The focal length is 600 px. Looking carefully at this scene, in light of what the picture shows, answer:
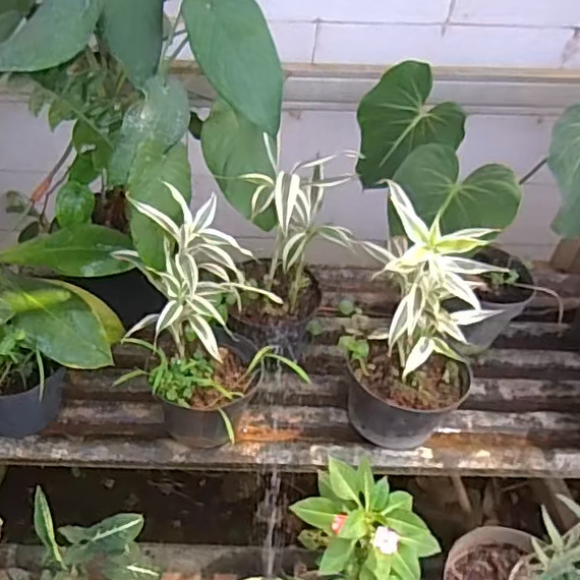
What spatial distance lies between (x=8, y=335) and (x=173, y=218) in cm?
29.3

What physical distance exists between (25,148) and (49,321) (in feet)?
3.303

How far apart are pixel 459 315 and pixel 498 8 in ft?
3.144

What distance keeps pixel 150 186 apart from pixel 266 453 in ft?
1.480

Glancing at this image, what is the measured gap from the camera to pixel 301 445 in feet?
3.135

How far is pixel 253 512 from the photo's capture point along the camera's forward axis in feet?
5.839

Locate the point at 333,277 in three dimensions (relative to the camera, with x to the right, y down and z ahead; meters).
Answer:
(0.086, -0.023, 1.316)

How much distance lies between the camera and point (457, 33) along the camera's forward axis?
61.65 inches

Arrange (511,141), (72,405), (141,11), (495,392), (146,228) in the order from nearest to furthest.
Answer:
1. (146,228)
2. (141,11)
3. (72,405)
4. (495,392)
5. (511,141)

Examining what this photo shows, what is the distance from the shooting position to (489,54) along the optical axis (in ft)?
5.258

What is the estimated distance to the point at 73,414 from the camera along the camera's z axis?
964 mm

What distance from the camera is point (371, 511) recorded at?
79.7cm

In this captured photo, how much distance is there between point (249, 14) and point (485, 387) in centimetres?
73.9

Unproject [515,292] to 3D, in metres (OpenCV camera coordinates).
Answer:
(0.386, 0.009, 1.125)

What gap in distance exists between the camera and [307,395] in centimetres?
103.5

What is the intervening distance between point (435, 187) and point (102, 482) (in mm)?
1379

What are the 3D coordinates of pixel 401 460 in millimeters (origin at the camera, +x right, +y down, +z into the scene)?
(172, 273, 973)

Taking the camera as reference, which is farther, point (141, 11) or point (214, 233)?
point (141, 11)

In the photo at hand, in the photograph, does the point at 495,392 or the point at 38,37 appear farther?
the point at 495,392

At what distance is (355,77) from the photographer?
3.718ft

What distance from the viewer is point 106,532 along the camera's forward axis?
785 millimetres

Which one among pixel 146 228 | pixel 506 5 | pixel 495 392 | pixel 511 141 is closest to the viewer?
pixel 146 228

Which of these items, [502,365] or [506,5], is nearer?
[502,365]
